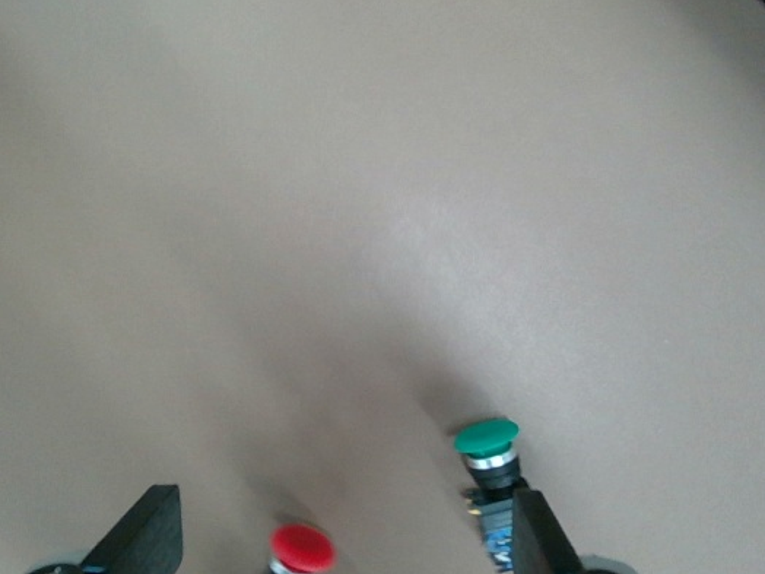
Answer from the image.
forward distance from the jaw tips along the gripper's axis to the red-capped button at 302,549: 147 mm
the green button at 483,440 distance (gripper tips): 166 mm
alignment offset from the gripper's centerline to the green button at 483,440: Right by 65 mm, down by 38 mm
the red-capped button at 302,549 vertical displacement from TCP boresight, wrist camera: Down by 102 mm
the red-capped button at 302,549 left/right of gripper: Left
